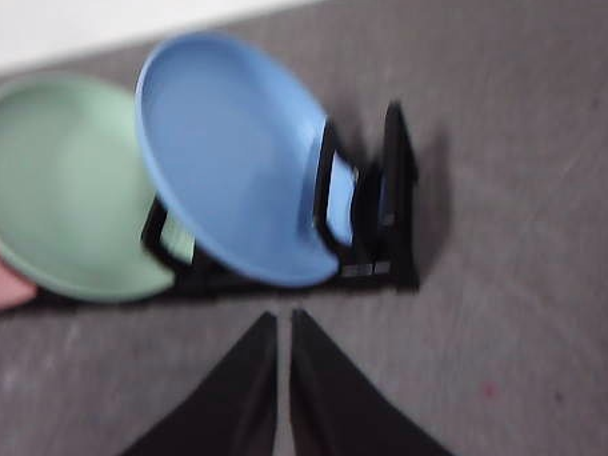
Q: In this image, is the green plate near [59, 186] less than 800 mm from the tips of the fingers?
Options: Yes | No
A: Yes
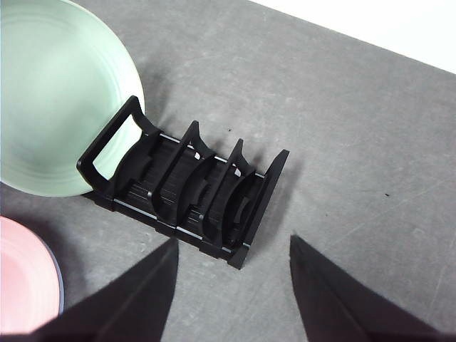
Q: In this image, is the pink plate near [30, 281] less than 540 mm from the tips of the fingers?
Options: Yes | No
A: Yes
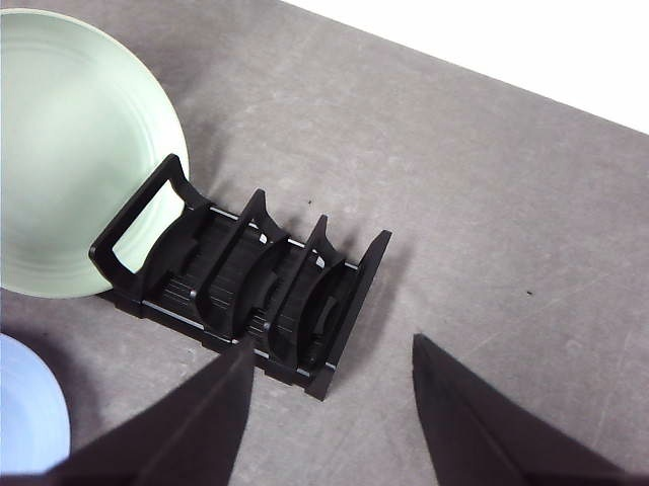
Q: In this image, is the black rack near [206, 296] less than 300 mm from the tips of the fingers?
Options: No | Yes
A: Yes
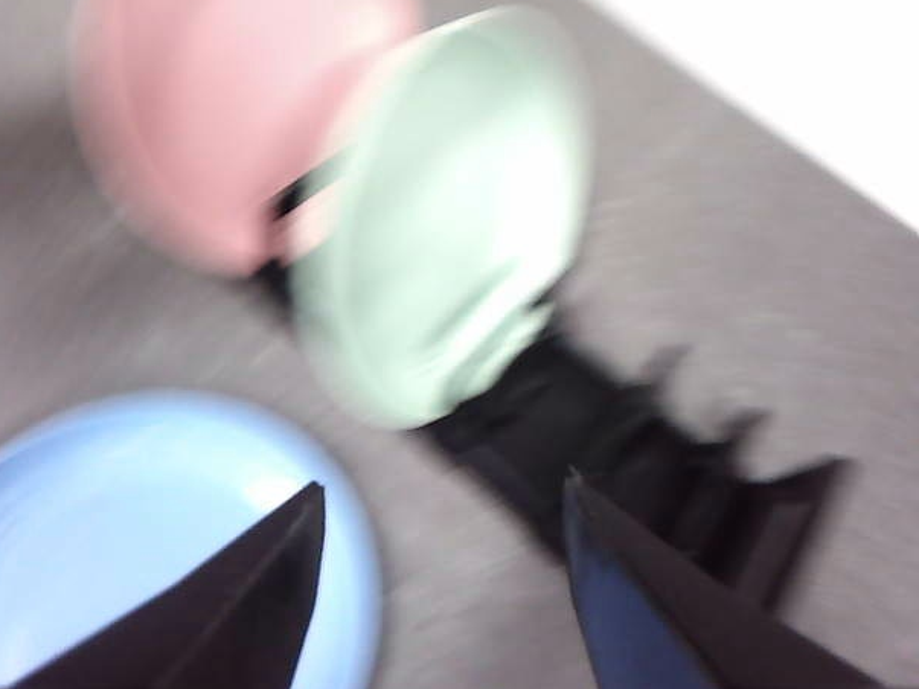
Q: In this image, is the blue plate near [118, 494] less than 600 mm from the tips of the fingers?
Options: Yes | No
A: Yes
